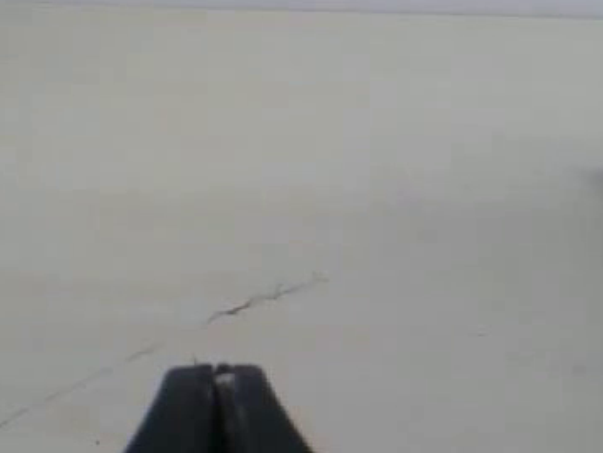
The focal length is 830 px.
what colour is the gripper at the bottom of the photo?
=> it's a dark grey, nearly black.
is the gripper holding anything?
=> nothing obvious, there's just a small pale spot between the tips.
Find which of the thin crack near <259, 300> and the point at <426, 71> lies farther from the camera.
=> the point at <426, 71>
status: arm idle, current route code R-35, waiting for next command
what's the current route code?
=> it's R-35
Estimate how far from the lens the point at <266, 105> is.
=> about 21.3 inches
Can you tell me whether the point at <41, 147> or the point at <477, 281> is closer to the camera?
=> the point at <477, 281>
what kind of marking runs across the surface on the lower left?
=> a jagged, diagonal crack-like line
